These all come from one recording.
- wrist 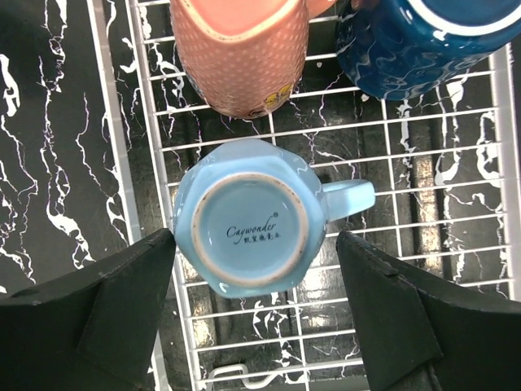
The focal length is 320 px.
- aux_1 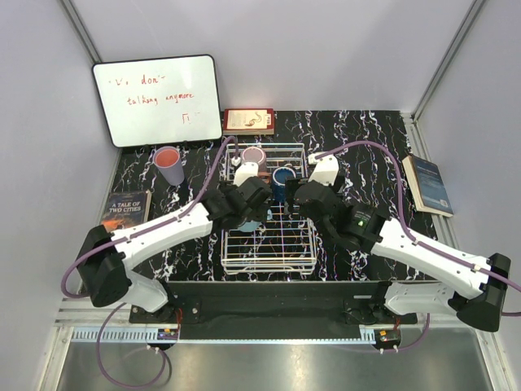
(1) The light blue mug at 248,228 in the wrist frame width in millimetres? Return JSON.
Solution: {"answer_mm": 64}
